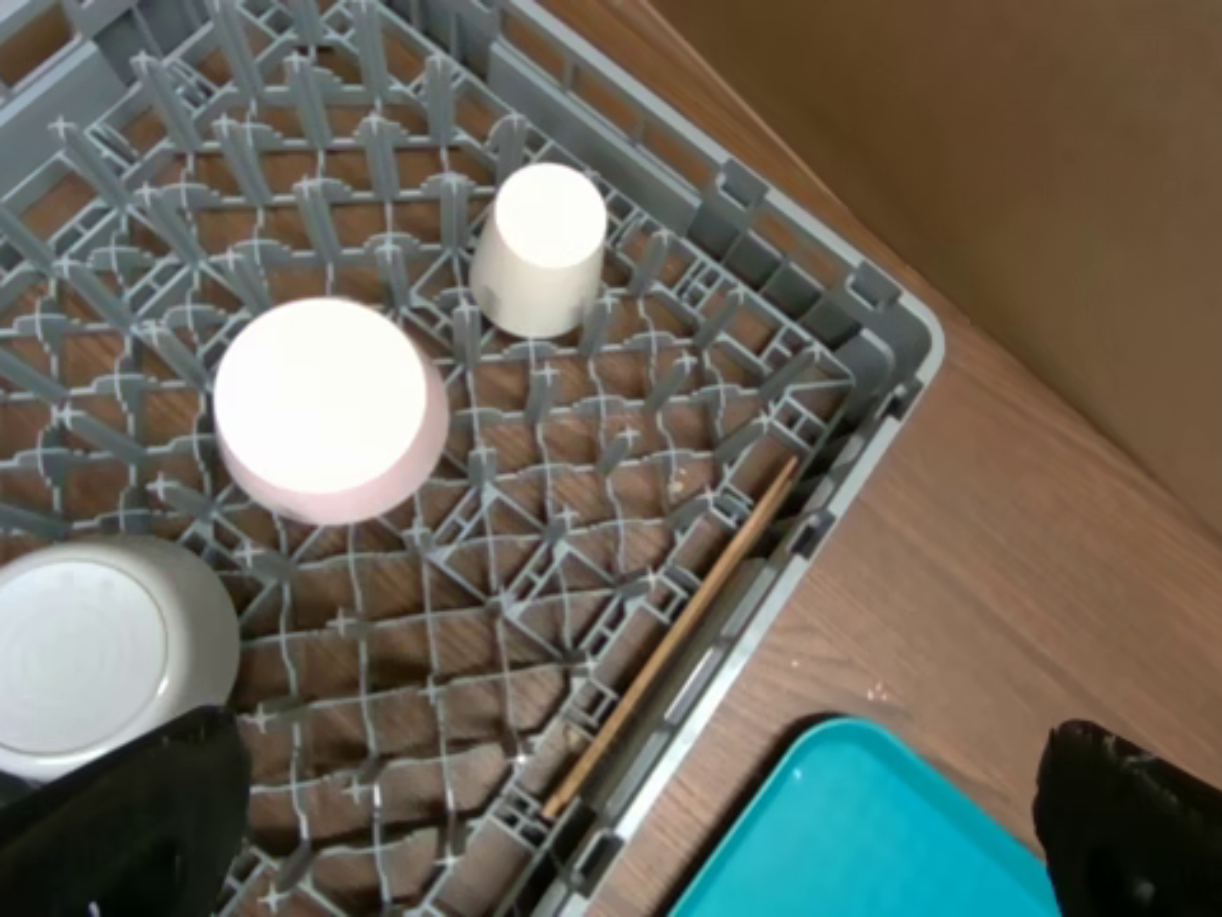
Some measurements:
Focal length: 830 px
1. Edge to edge, how wide is the pink cup @ (329, 390) in centimetres?
It measures about 11.1 centimetres.
2. Quick check: how far is the small white cup @ (92, 645) from the pink cup @ (329, 390) in centimetres?
It comes to 14.9 centimetres.
